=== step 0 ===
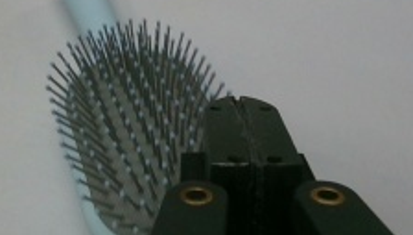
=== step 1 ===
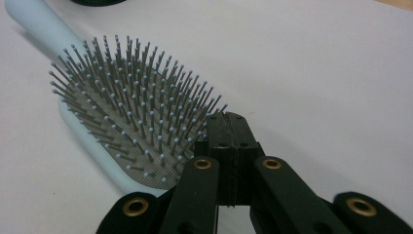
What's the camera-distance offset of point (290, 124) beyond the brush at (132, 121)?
Just about 5.1 centimeters.
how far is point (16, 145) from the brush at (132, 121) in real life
9.5 centimeters or so.
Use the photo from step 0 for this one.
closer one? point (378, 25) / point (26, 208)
The nearer one is point (26, 208).
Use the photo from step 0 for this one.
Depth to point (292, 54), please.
Maybe 23.1 centimeters.
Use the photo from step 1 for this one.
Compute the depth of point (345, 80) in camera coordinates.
Around 17.4 centimeters.
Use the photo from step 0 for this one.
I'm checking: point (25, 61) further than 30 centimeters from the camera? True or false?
False
